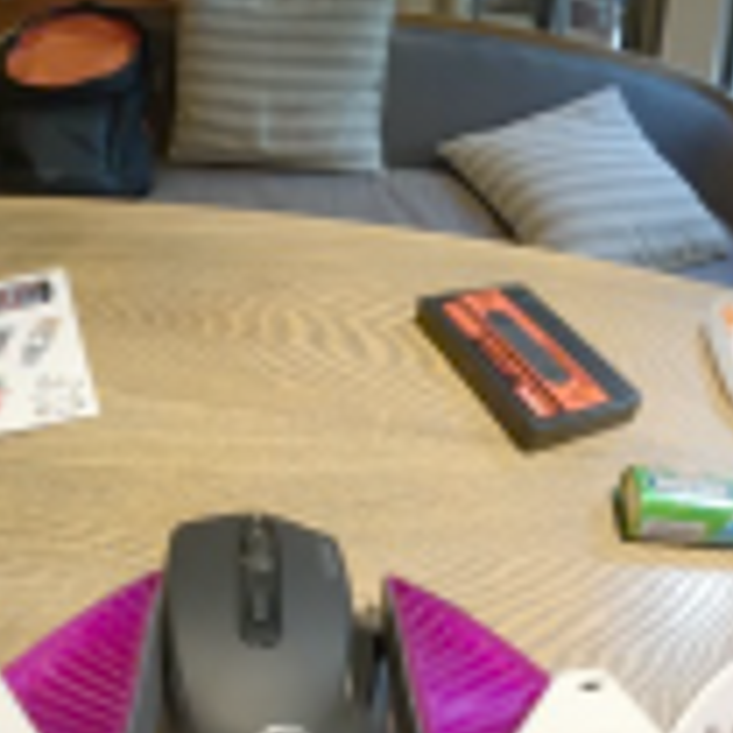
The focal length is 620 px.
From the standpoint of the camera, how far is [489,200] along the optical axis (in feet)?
3.640

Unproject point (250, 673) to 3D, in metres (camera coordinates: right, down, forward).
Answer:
(-0.024, 0.068, 0.122)

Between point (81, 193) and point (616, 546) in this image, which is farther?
point (81, 193)

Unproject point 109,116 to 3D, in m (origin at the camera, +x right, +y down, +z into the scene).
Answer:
(-0.451, -0.458, 0.981)

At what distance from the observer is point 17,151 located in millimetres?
936

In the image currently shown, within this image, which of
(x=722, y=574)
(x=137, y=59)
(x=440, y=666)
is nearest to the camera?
(x=440, y=666)

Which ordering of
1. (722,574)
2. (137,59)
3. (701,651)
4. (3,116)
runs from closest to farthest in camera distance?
(701,651) → (722,574) → (3,116) → (137,59)

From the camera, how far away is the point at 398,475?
0.266 metres

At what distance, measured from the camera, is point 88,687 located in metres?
0.094

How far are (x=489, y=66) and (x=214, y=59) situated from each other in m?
0.560

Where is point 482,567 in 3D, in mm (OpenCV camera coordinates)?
(47, 78, 231)

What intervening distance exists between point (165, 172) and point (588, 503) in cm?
108.7

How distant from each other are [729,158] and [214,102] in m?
1.142

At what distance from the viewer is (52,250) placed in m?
0.397

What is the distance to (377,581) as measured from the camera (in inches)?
8.68

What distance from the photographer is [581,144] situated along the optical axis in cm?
110.1

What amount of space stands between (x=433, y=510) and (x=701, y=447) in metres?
0.168

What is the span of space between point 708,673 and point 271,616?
0.183 meters

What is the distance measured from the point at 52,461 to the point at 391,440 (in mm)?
153

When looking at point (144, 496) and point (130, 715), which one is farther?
point (144, 496)

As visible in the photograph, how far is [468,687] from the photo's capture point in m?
0.107

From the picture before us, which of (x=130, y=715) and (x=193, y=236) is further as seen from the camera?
(x=193, y=236)

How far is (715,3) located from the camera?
5.113 ft
